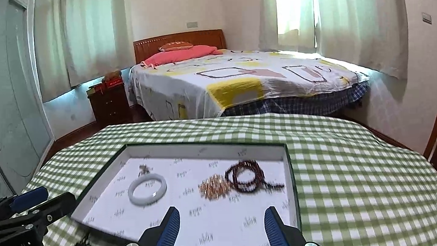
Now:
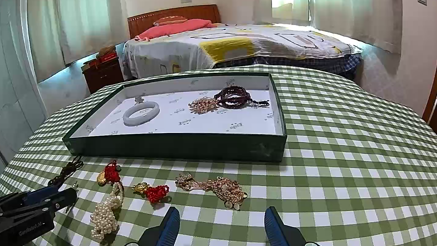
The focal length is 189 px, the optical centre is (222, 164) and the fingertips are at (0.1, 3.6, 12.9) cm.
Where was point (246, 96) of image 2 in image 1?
[260, 178]
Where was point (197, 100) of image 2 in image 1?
[207, 180]
